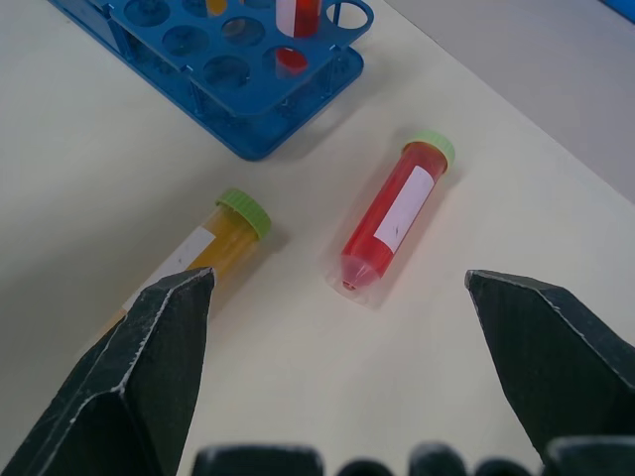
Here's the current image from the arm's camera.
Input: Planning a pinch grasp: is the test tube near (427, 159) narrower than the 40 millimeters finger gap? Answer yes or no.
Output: Yes.
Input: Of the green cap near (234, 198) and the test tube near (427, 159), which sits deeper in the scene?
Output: The test tube.
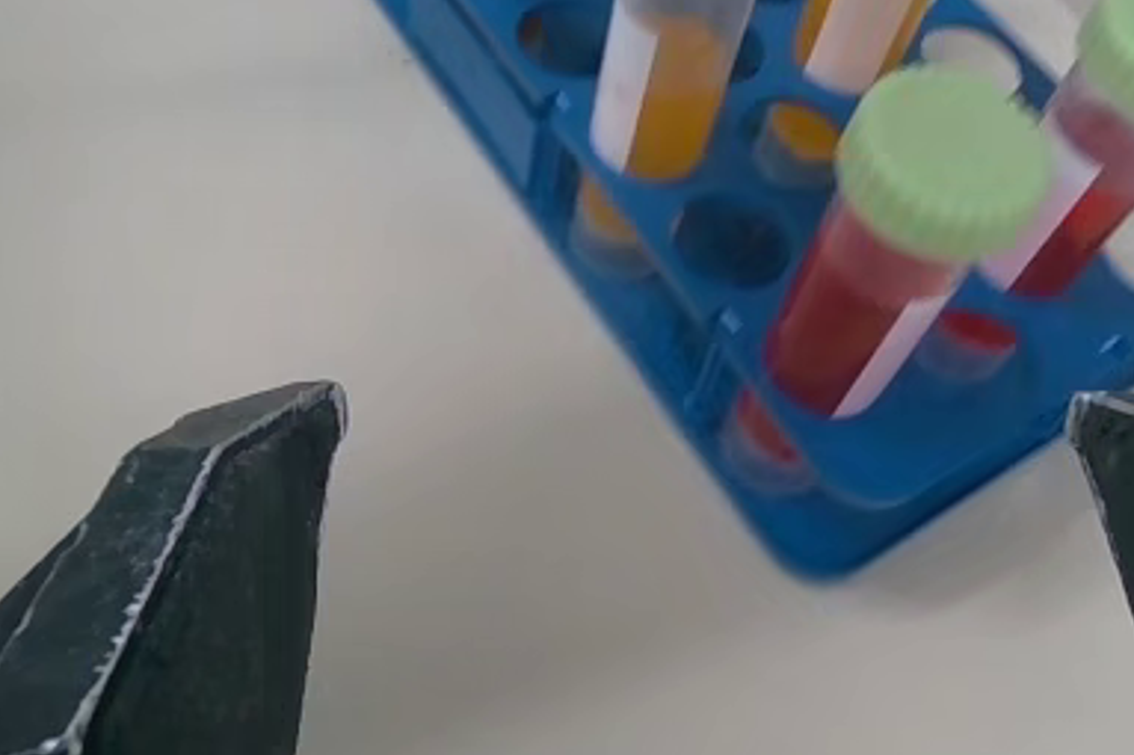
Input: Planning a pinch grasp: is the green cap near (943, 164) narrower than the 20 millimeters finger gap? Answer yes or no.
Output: No.
